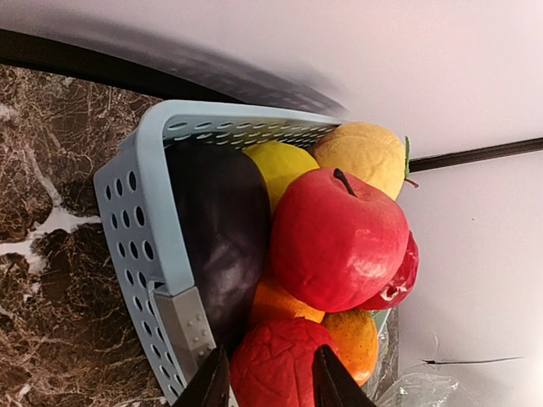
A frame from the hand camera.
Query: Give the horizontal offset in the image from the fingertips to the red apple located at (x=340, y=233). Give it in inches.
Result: 1.1 inches to the right
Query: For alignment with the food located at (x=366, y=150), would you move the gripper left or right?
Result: Right
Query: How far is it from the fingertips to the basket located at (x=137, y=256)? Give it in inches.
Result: Roughly 2.9 inches
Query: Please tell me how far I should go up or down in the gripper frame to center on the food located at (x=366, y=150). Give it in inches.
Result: 1.8 inches up
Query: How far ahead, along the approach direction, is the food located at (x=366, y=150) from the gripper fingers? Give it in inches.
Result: Roughly 4.8 inches
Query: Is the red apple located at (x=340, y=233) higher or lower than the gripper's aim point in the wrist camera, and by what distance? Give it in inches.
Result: 1.1 inches up
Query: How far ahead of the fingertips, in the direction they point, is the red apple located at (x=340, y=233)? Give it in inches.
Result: Roughly 1.6 inches
